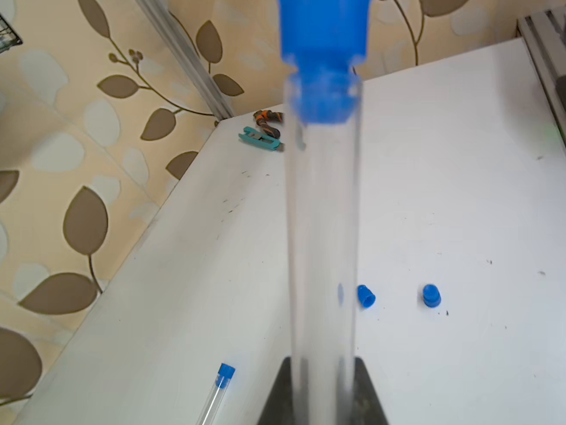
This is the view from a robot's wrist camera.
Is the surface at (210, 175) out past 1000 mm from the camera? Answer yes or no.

no

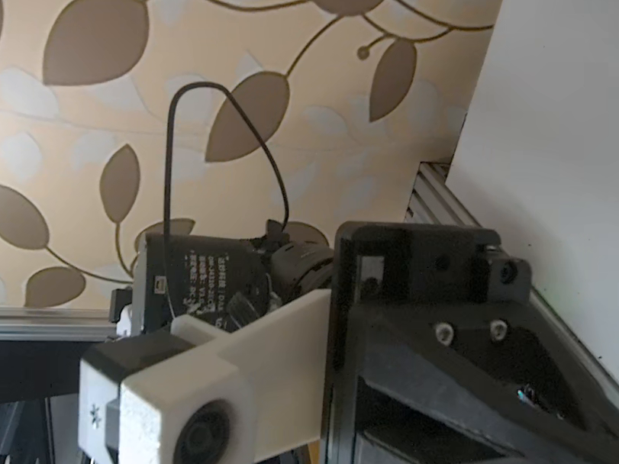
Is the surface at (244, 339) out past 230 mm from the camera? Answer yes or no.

no

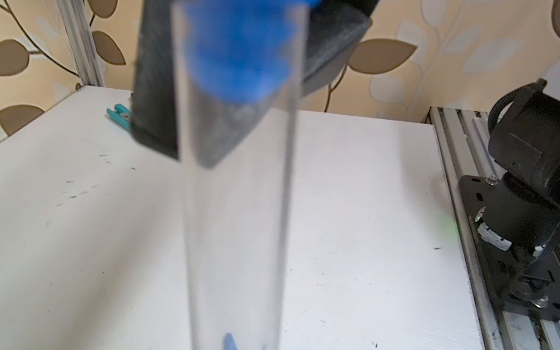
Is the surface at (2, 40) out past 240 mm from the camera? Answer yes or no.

yes

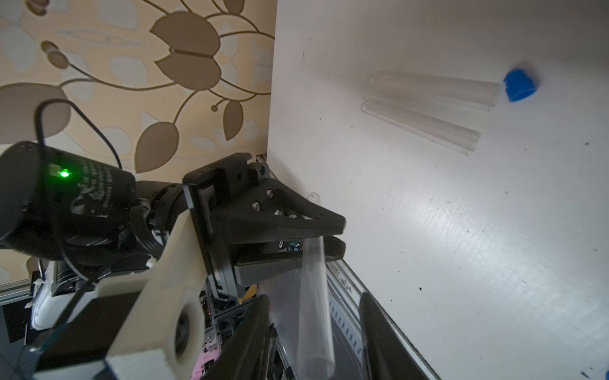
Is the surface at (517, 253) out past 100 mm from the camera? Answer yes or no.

yes

